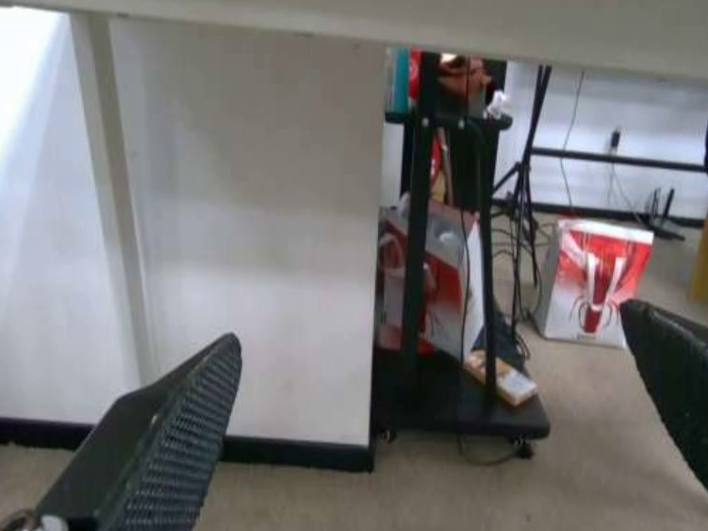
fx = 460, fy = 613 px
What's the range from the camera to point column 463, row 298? Somewhere near 1035 millimeters.
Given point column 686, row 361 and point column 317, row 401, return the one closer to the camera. Point column 686, row 361 is closest.
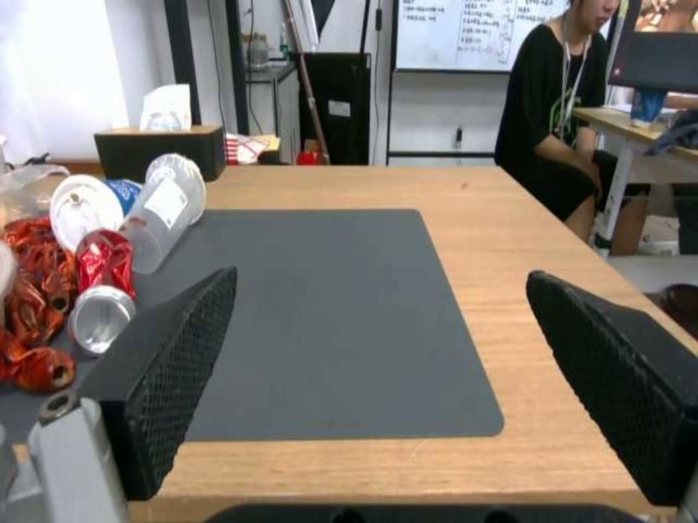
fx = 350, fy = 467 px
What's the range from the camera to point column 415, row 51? Somewhere near 2327 millimeters.
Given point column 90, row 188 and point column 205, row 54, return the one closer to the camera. Point column 90, row 188 is closest.
